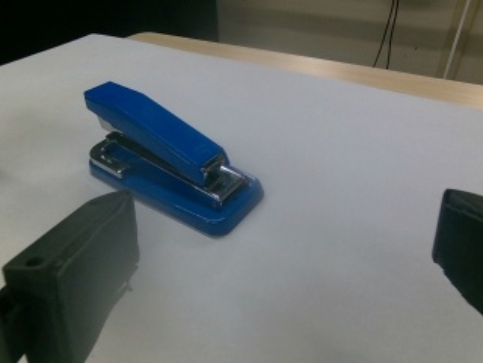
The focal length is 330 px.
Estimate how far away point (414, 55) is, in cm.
127.4
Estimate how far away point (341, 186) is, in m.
0.216
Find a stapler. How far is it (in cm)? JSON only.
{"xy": [157, 159], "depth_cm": 21.3}
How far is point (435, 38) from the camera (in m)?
1.209
